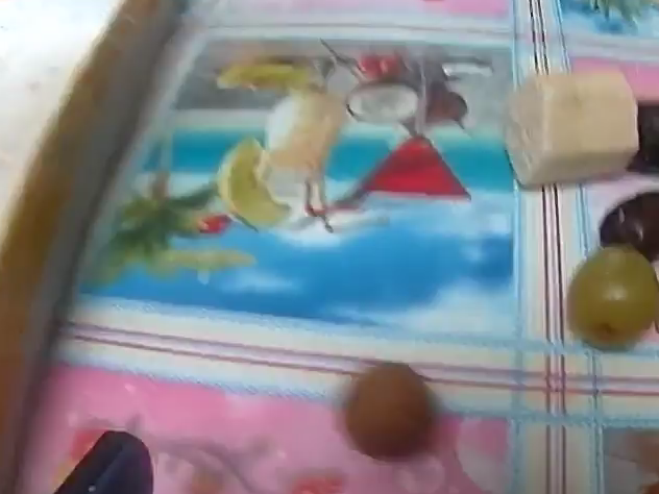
what's the real distance the round brown fruit seen at (387, 400) to the green fruit seen at (613, 288)
[1] 0.059 m
[2] 0.020 m
[3] 0.034 m
1
How wide should I open the fingers to get around the round brown fruit seen at (387, 400)?
[1] 0.040 m
[2] 0.020 m
[3] 0.010 m
2
What's the depth of the round brown fruit seen at (387, 400) in this frame?
[1] 0.084 m
[2] 0.131 m
[3] 0.054 m
2
The green fruit seen at (613, 288) — how wide is it in reality?
[1] 0.023 m
[2] 0.003 m
[3] 0.006 m
[4] 0.012 m
1
What's the camera depth reading for the green fruit seen at (613, 288)?
[1] 0.304 m
[2] 0.146 m
[3] 0.034 m
[4] 0.070 m
2
